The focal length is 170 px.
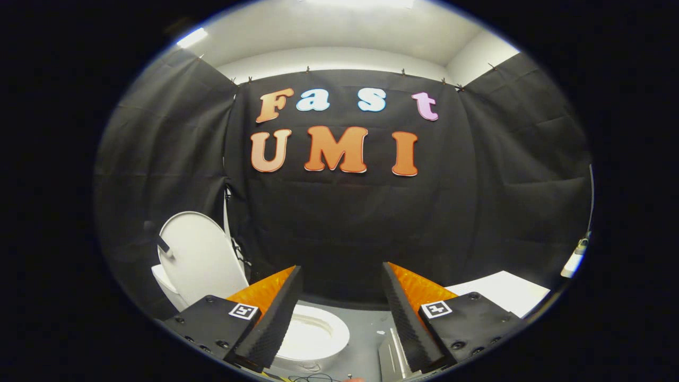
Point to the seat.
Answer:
(313, 335)

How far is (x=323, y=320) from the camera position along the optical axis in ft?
1.698

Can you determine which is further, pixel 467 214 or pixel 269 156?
pixel 269 156

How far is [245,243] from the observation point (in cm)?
131.9

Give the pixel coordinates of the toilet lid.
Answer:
(199, 257)

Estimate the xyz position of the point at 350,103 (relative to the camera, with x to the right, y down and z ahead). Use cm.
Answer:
(4.0, -76.7, 105.7)

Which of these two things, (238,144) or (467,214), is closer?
(467,214)

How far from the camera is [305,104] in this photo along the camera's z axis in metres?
1.100

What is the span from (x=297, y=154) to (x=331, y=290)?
1.194m

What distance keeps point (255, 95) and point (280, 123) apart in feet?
1.820

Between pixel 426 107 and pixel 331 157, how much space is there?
0.815 m

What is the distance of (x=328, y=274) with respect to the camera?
1162 mm

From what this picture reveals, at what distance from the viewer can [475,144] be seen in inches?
36.26

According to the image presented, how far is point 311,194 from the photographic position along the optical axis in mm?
1099

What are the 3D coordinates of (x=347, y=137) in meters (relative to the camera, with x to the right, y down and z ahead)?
(0.016, -0.441, 1.046)

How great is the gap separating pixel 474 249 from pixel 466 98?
133.2cm

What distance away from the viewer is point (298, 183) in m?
1.107

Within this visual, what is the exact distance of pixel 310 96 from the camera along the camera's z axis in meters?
1.101
